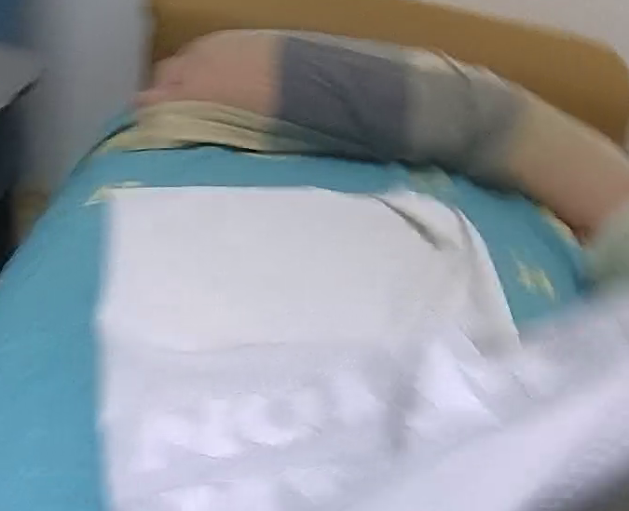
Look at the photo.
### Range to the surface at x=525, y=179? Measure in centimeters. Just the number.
82.7

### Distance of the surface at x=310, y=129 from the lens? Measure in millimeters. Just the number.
797

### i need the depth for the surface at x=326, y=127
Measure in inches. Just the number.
31.5

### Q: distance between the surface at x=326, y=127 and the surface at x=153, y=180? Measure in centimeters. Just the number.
22.2

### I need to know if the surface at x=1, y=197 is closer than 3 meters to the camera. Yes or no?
yes

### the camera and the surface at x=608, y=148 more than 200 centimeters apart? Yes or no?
no

